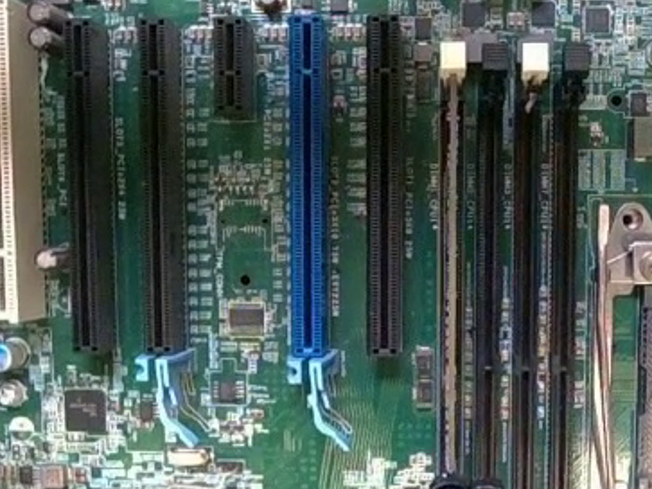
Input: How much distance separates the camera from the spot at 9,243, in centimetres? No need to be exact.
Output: 20
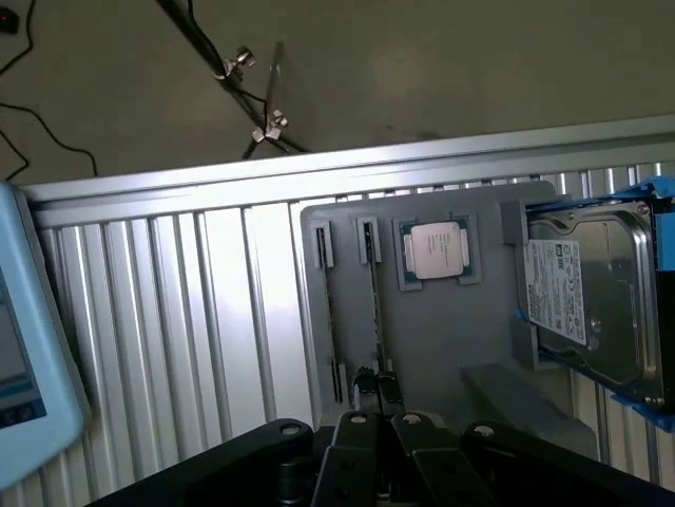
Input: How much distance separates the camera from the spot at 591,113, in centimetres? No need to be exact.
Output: 116
